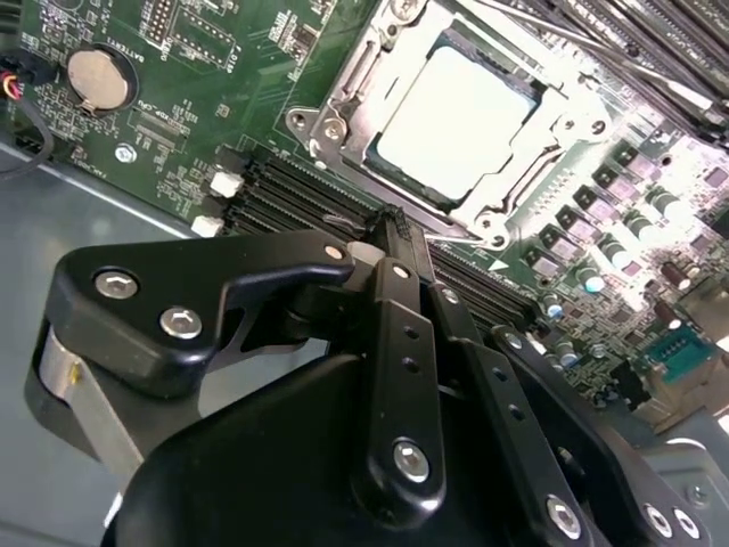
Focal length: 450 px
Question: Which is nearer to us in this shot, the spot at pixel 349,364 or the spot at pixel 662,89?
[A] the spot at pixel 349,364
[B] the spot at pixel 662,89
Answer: A

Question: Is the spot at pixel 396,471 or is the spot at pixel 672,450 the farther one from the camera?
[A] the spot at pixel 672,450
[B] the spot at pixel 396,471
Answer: A

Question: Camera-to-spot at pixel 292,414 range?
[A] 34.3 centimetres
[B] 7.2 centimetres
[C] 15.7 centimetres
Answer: B

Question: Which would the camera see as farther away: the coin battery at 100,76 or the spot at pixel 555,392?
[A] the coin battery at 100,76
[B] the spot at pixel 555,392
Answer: A

